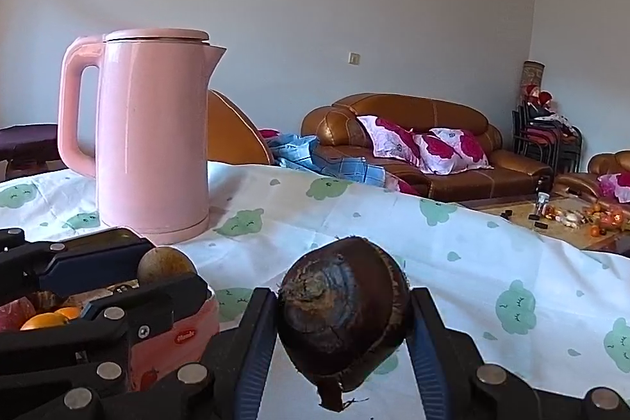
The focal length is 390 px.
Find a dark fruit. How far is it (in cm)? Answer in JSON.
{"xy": [345, 311], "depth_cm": 10.2}
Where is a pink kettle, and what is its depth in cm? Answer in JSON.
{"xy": [149, 170], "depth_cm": 37.2}
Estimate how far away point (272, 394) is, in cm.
22.1
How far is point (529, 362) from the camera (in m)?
0.266
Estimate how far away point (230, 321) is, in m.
0.284
